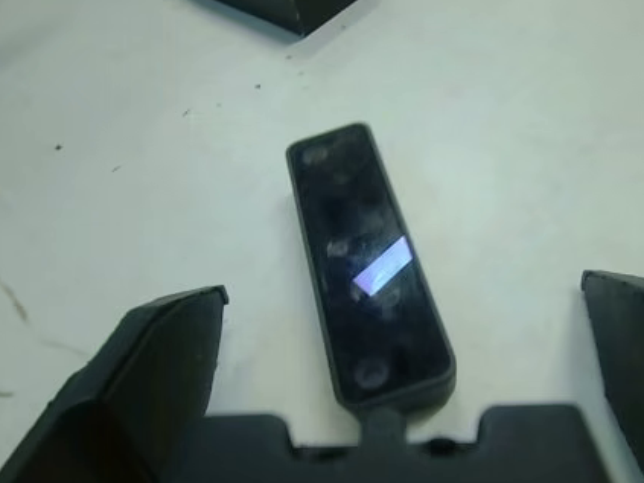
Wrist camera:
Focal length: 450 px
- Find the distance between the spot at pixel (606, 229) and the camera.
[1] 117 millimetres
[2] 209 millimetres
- 1
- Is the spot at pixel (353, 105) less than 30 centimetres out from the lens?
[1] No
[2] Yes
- 2
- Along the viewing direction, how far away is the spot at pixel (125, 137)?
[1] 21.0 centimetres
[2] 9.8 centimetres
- 1
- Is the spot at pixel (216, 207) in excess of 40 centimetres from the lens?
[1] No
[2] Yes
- 1
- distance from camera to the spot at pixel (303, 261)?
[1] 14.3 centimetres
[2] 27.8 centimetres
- 1
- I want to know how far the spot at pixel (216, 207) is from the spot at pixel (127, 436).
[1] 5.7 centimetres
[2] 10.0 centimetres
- 2
